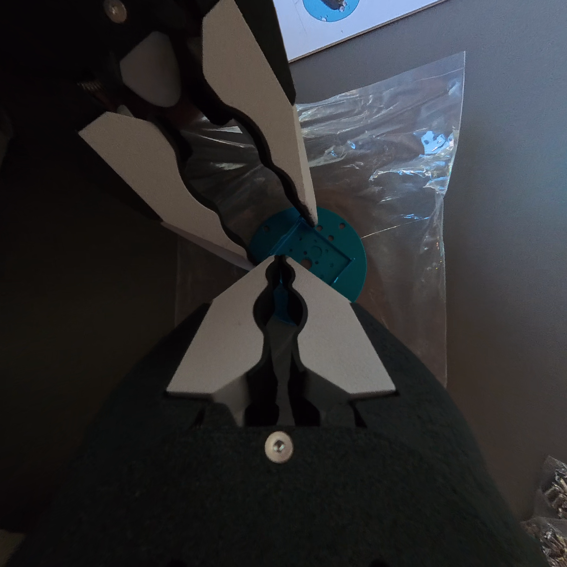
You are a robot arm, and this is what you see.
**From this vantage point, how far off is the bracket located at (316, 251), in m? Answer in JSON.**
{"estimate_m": 0.159}

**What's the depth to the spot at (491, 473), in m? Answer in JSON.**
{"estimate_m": 0.149}

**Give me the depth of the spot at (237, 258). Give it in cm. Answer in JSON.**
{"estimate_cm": 13.7}

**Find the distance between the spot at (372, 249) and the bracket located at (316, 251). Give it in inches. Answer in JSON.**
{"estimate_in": 1.5}

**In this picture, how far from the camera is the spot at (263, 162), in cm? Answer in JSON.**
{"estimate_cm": 12.4}

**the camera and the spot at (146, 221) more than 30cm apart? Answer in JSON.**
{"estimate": false}

